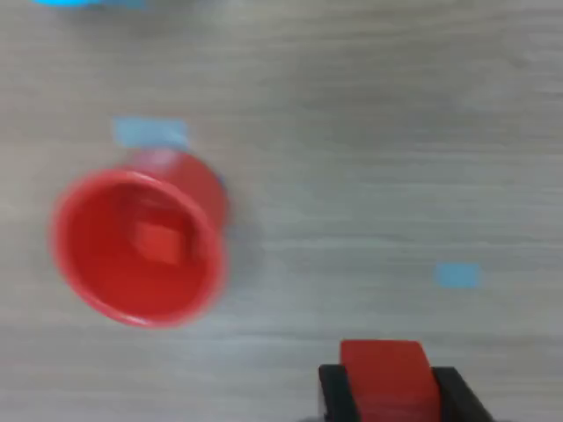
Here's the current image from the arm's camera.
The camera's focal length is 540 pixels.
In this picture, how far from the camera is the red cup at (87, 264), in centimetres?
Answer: 31.2 cm.
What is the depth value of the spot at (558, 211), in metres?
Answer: 0.346 m.
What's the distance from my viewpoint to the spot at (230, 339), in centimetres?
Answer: 40.5 cm.
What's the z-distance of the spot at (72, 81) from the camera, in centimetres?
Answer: 33.6 cm.
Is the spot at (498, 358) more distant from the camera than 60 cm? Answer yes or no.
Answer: No.
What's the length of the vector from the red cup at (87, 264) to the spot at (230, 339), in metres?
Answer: 0.136 m.
